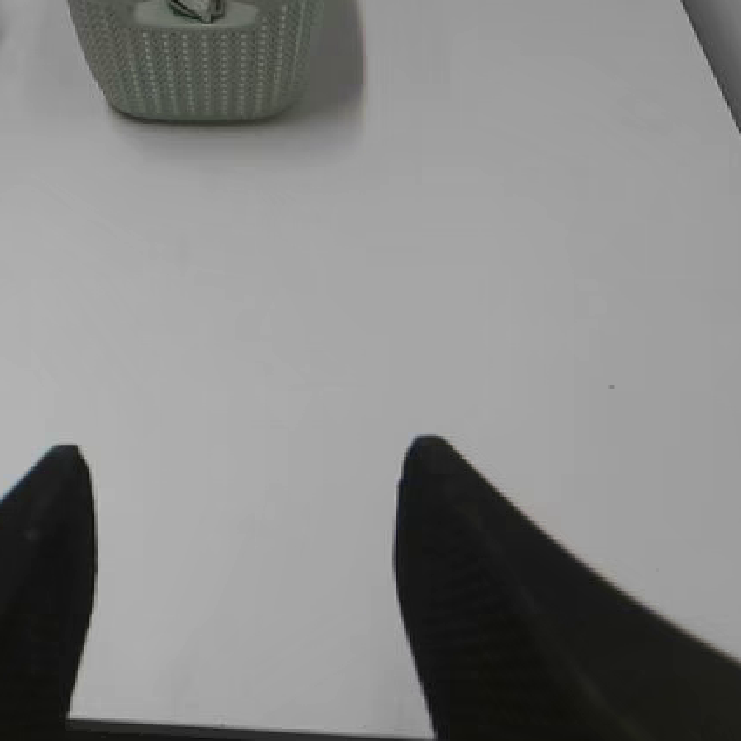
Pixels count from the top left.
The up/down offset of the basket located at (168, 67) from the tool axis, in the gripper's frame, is one centimetre up.
